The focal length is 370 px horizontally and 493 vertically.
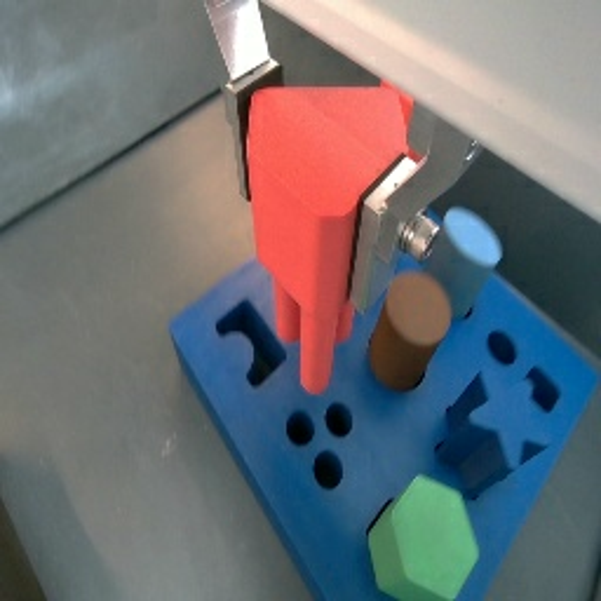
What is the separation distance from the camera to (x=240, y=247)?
36.6 centimetres

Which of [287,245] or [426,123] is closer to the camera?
[426,123]

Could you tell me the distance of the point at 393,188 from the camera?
0.11 metres

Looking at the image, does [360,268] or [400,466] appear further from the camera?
[400,466]

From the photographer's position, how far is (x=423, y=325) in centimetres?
21.9

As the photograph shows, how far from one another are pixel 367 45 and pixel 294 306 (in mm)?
111

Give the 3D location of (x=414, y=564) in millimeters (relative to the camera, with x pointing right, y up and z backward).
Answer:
(54, -89, -164)

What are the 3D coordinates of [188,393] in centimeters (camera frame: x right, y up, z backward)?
(-8.5, -5.7, -29.8)

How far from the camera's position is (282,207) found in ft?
0.41

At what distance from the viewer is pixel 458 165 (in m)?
0.09

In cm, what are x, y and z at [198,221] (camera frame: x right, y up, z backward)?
(-9.8, 6.1, -37.8)

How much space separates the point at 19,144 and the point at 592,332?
561 mm

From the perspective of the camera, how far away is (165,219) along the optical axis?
37.7 cm

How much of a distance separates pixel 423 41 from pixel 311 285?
7.3 cm

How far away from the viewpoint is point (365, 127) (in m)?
0.12

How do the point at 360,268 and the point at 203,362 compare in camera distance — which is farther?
the point at 203,362

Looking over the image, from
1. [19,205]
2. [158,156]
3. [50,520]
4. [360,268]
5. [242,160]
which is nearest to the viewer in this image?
[360,268]

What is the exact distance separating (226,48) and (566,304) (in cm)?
35.0

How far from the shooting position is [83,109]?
391 millimetres

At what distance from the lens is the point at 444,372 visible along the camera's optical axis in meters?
0.26

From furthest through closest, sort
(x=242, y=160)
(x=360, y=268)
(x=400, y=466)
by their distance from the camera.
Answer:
(x=400, y=466) > (x=242, y=160) > (x=360, y=268)

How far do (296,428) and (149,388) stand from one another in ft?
0.41
